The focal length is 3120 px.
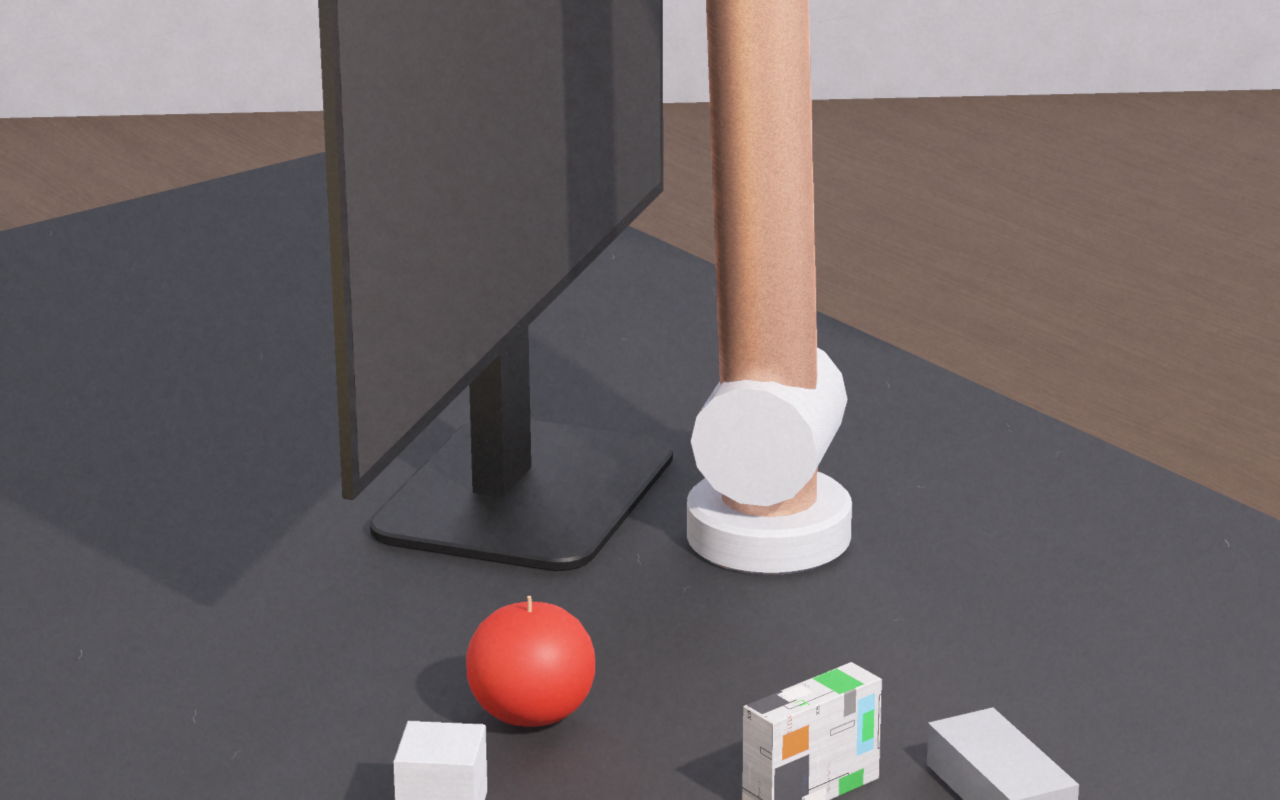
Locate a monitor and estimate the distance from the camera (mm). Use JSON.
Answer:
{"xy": [475, 247], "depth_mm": 2131}

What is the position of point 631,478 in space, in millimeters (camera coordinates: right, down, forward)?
(-6, 58, 2307)

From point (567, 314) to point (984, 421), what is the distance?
15.63 inches

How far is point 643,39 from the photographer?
2.41m

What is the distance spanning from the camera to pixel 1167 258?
4.45m

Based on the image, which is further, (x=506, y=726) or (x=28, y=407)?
(x=28, y=407)

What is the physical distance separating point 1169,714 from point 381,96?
0.64 meters

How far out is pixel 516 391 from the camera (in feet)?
7.46

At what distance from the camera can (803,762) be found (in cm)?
188.1

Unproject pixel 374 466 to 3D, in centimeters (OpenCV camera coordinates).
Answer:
(-17.1, 4.3, 201.3)

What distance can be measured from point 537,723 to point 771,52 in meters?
0.47

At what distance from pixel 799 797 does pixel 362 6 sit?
0.55 metres

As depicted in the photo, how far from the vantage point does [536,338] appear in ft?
8.46

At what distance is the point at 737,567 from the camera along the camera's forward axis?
2.18 m

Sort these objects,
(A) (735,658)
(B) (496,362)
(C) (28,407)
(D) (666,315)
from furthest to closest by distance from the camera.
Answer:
(D) (666,315)
(C) (28,407)
(B) (496,362)
(A) (735,658)

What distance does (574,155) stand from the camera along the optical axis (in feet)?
7.53

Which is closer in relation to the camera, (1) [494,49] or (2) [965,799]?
(2) [965,799]

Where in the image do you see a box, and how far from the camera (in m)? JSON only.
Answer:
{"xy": [813, 737], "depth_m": 1.879}

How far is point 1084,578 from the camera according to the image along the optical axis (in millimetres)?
2177
